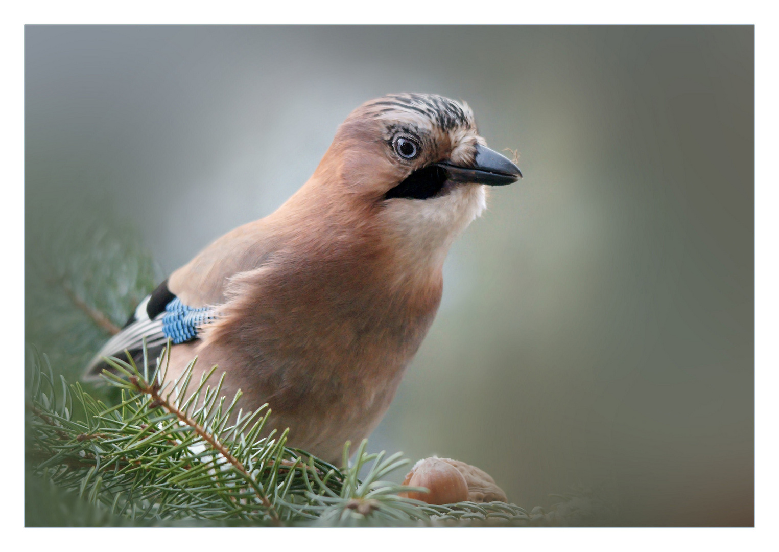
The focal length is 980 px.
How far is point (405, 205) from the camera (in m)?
0.337
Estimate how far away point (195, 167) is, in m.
0.376
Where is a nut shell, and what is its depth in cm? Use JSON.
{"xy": [478, 482], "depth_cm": 35.2}
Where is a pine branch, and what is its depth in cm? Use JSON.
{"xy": [213, 460], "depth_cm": 27.7}
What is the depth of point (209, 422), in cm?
28.7
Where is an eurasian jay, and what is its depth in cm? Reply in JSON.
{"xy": [329, 274], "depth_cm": 34.1}
